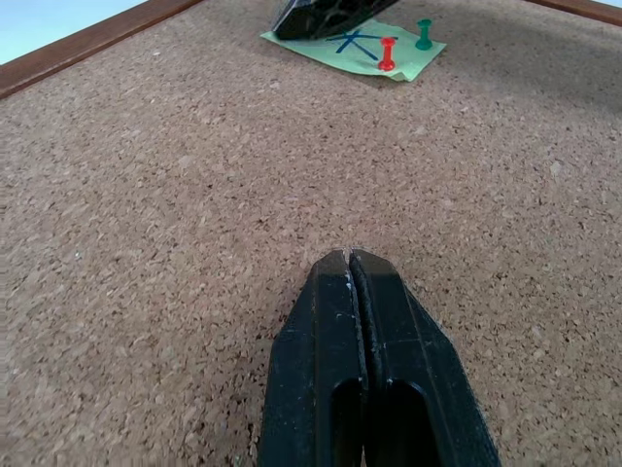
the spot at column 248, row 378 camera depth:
3.5 in
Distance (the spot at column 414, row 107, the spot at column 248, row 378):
4.8 in
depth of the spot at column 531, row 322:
4.0 in
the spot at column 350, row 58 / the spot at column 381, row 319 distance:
5.6 in
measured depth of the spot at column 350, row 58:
6.8 in
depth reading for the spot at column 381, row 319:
2.7 in
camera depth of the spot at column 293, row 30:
6.9 in
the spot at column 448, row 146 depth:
5.6 in
